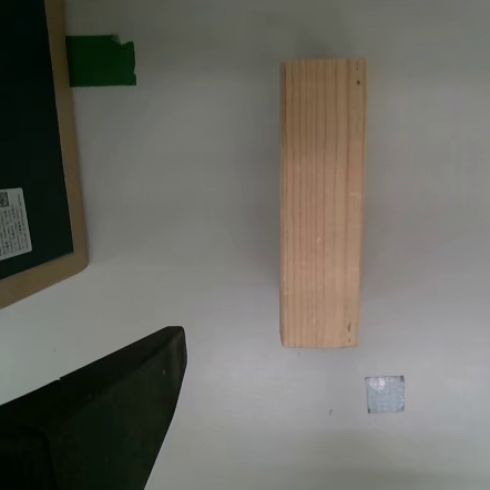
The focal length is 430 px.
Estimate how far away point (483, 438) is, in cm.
27.6
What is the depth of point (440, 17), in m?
0.220
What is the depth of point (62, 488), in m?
0.061
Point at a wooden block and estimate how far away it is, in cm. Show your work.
Location: (325, 93)
Edges: (319, 346), (325, 60)
Size in pixels = sqrt((325 - 319)^2 + (346 - 60)^2) = 286 px
Real size: about 12.2 cm
Depth = focal length * real size / size in pixels = 430 * 12.2 / 286 = 18.3 cm
